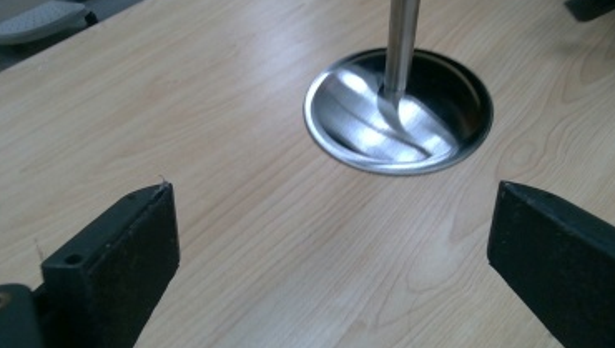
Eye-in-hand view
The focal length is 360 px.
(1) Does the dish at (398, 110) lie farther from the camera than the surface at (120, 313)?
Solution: Yes.
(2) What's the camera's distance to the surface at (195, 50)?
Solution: Approx. 37.8 cm.
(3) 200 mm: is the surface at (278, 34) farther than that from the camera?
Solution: Yes.
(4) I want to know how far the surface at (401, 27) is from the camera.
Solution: Approx. 23.9 cm.
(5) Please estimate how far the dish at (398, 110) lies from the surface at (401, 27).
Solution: Approx. 6.8 cm.
